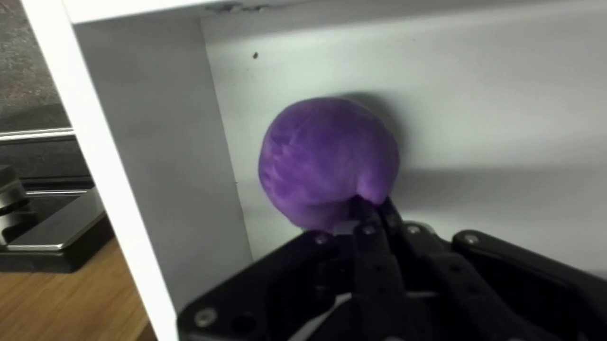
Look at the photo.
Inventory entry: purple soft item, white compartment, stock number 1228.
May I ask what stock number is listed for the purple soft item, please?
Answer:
Stock number 1228
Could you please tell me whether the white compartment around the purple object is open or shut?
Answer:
It is open.
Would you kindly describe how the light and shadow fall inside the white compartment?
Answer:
The light is fairly soft, with a shadow falling to the right of the purple object.
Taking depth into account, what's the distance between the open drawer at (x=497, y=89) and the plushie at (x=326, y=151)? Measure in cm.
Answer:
10.4 cm.
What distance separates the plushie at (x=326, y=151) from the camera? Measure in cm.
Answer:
14.6 cm.
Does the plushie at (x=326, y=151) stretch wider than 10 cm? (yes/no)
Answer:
No.
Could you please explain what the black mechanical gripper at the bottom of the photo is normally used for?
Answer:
It is normally used for grasping, holding and moving objects.
